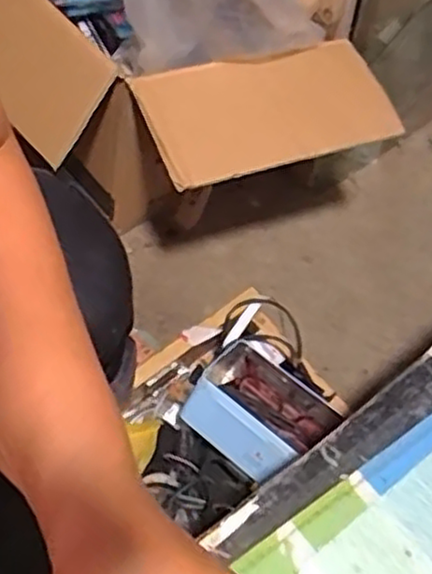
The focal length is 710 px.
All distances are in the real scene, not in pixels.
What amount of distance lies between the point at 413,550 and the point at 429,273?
54.1cm

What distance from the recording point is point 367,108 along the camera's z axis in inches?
27.20

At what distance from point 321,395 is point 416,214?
1.336ft

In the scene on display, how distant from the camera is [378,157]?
3.486ft

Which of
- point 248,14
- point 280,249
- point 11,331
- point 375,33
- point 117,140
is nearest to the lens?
point 11,331

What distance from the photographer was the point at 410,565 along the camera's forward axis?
49.7 centimetres

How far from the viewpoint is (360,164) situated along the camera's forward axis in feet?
3.47

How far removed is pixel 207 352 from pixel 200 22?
1.153 ft

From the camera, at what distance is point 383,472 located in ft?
1.73

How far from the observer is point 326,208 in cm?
101.6

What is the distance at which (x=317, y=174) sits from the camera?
1068 mm

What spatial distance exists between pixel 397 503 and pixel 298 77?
0.41m

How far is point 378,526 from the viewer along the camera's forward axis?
0.51 m

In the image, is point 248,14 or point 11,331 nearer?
point 11,331

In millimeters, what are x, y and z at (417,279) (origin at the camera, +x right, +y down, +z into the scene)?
(270, -11, 973)

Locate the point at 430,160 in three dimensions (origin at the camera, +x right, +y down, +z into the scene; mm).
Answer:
(326, -194, 1088)

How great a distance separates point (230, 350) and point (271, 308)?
65mm

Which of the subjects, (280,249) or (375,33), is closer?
(375,33)

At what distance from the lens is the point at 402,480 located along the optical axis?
52.3 cm

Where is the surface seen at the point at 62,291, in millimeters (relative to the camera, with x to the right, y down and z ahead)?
(-71, 2, 324)

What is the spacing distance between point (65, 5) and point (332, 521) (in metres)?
0.57

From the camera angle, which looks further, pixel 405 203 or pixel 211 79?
pixel 405 203

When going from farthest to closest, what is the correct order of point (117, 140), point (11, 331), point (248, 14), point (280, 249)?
point (280, 249)
point (117, 140)
point (248, 14)
point (11, 331)
